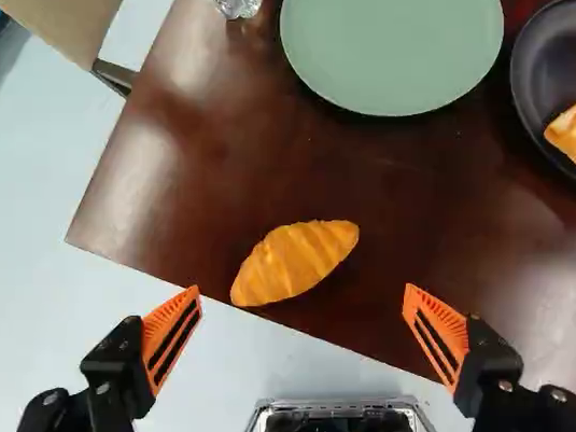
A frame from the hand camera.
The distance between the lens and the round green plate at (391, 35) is 31.4 cm.
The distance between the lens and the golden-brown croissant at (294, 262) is 23.5 cm.
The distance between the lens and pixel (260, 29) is 34.5 cm.
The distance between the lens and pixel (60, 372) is 103.1 cm.
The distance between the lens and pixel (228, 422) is 91.3 cm.
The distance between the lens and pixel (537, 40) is 28.0 cm.
